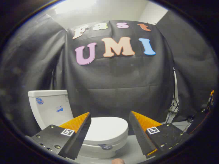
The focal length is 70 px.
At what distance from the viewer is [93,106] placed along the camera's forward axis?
2.591 ft

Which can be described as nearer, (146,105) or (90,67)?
(146,105)

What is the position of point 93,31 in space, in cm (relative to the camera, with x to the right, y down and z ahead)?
(-24.3, -86.9, 85.8)

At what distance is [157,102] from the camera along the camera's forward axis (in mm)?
673

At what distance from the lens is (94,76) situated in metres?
0.826

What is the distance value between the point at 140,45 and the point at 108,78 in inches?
24.12

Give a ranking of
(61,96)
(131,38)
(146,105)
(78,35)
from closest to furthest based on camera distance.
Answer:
(61,96), (146,105), (131,38), (78,35)

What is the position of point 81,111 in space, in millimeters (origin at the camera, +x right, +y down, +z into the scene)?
(-354, 412, 813)

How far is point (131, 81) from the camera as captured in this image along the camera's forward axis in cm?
74.9

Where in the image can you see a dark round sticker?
(106,147)

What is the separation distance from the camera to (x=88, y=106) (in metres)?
0.801

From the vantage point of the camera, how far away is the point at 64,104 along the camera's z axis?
0.534 metres

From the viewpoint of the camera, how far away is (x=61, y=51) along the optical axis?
0.860 meters

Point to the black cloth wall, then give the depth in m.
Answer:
(122,86), 0.763 m

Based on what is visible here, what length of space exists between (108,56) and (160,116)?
1044 millimetres

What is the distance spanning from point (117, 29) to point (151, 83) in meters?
0.934

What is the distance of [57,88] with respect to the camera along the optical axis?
0.753m

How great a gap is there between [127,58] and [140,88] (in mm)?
404

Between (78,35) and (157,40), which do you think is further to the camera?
(78,35)
